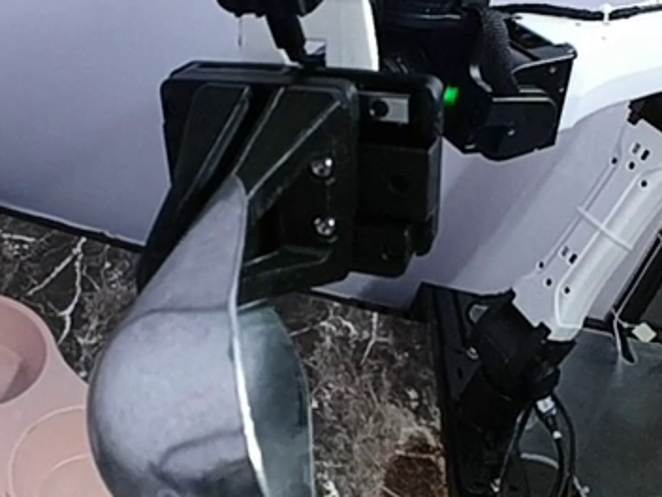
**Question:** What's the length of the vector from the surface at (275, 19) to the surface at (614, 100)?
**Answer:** 25.2 centimeters.

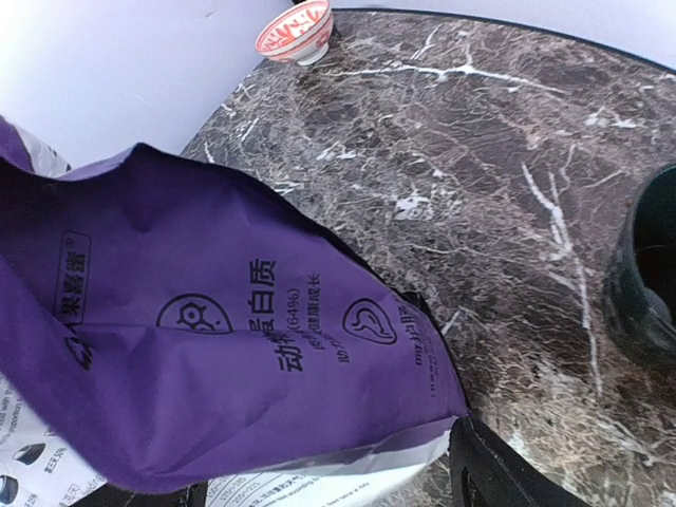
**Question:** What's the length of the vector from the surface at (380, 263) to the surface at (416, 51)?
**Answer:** 25.4 centimeters.

